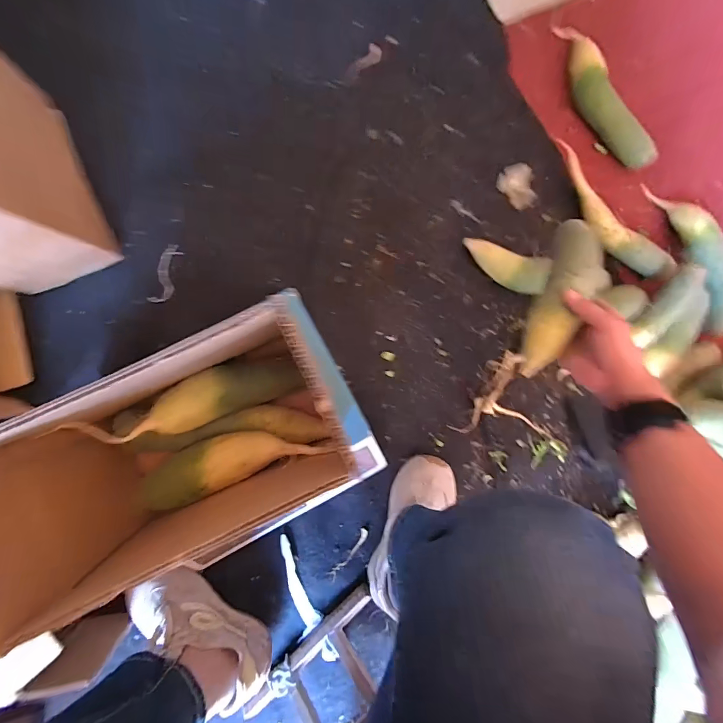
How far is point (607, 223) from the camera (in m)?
0.597
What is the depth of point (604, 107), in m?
0.604
